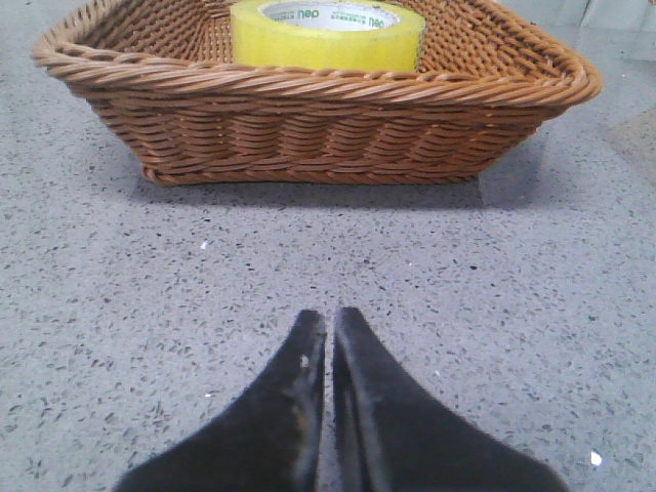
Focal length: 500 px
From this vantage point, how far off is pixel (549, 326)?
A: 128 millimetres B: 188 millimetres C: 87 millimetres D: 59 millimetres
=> B
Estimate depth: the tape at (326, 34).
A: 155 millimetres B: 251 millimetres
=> B
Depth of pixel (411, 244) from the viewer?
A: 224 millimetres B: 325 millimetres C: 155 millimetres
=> A
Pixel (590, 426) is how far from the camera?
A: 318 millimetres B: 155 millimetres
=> B
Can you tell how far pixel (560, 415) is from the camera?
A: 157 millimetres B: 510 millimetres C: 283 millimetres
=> A
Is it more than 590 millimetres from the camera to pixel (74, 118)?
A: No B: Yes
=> A
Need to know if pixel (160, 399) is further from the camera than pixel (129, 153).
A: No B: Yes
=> A
